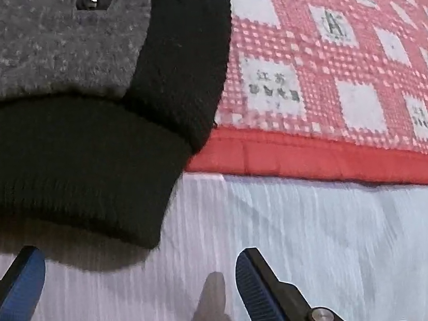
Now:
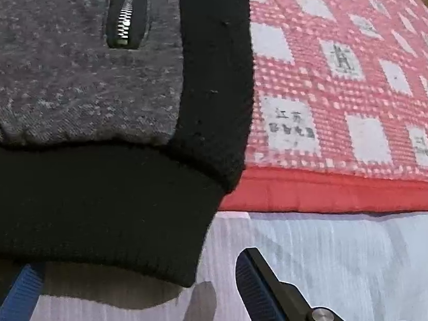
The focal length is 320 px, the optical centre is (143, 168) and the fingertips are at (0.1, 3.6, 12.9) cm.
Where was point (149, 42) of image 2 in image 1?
[118, 2]
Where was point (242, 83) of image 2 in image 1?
[213, 39]
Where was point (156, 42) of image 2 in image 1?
[124, 3]
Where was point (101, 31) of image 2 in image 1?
out of view
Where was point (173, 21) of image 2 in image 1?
out of view
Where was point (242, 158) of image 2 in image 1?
[212, 114]
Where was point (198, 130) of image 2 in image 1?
[157, 81]
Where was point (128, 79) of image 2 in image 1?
[90, 37]
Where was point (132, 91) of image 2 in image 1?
[88, 45]
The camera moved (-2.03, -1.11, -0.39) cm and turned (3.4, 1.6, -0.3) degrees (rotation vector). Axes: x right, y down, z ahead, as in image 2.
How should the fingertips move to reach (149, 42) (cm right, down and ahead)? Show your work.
Match in image 1: (118, 2)
Lens distortion: too large to triangulate
Depth ≈ 15.3 cm
Right of the camera ≈ 0.3 cm
Down from the camera ≈ -6.4 cm
Offset = (right, down, depth) - fingertips = (0.3, -6.4, 15.3) - (0.1, 3.6, 12.9) = (0.2, -10.0, 2.4) cm
If I closed now, would that point be between the fingertips? no
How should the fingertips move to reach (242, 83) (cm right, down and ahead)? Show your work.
Match in image 1: (213, 39)
Lens distortion: large, but it mostly cancels out here
With the camera's turn undone = (213, 39) rotated by (-3.4, -1.6, 0.3) degrees = (203, 62)
Disparity in x = 203 - 242 = -39 px
Pixels from centre = 203 - 143 = 60 px
Depth = (focal length · move right - pixels from centre · move ahead) / disparity = (320 · (-2.03) - 60 · (-0.39)) / (-39) = (-649.6 - (-23.4)) / (-39) = -626.2 / (-39) = 16.1 cm
Right of the camera ≈ 5.3 cm
Down from the camera ≈ -4.5 cm
Offset = (right, down, depth) - fingertips = (5.3, -4.5, 16.1) - (0.1, 3.6, 12.9) = (5.2, -8.1, 3.2) cm
If I closed now, would that point be between the fingertips? no
